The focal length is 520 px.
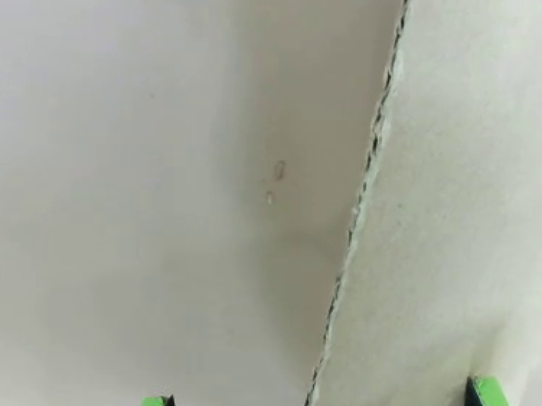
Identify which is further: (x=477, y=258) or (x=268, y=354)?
(x=268, y=354)

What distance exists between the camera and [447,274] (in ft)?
0.393

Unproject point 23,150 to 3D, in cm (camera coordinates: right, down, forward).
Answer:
(-12.9, -2.9, 25.4)

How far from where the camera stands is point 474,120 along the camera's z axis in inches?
4.36

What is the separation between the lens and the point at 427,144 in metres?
0.106

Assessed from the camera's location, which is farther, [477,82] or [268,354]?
[268,354]

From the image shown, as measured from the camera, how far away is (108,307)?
0.276 metres

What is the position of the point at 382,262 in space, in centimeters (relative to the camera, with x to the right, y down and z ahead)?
(2.3, 1.2, 10.7)

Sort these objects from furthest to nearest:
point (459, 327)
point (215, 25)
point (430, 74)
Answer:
point (215, 25) > point (459, 327) > point (430, 74)

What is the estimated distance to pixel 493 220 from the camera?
0.123 meters

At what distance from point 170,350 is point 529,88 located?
0.766ft

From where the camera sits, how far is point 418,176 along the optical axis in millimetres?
106

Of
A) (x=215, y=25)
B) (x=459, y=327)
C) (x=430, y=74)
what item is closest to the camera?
(x=430, y=74)

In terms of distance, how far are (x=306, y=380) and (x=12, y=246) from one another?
0.184 metres

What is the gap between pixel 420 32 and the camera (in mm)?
98

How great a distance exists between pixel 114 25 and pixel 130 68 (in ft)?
0.077

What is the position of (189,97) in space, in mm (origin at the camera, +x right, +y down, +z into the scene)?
(-40, -52, 250)

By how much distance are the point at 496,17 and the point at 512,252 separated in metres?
0.062

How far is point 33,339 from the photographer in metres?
0.280

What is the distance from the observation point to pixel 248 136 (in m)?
0.255

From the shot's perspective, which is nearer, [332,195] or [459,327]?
[459,327]

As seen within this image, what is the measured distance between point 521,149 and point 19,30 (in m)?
0.237

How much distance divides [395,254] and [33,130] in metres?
0.212
